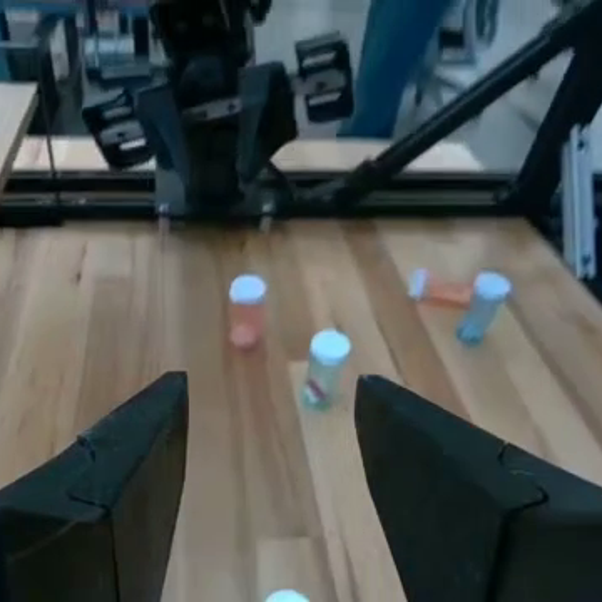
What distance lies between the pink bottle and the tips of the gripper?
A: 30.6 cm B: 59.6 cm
A: 30.6 cm

